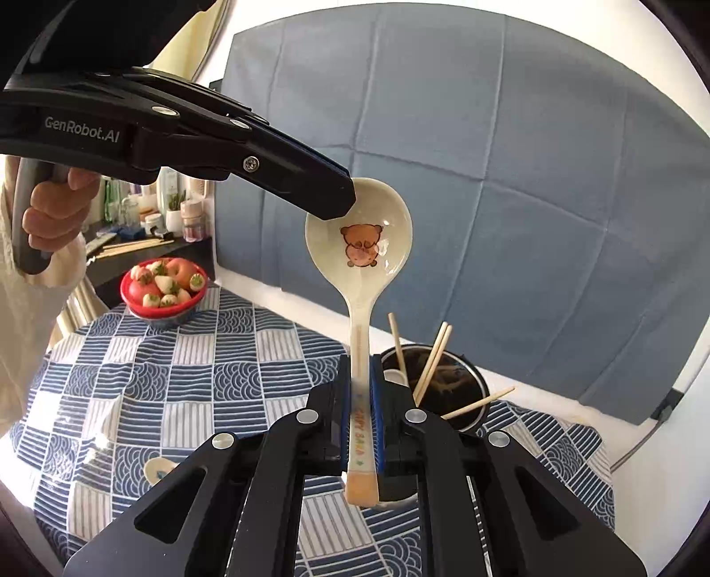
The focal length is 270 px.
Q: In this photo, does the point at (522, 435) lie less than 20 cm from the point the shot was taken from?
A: No.
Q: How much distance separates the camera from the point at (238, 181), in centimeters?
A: It's about 53.0 cm away.
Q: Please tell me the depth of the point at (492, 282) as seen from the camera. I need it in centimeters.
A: It's roughly 38.4 cm from the lens.
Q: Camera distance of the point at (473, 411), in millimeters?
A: It's about 198 mm away.
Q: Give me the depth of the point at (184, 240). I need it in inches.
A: Roughly 23.7 in.
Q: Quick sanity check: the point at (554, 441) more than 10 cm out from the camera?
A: Yes.
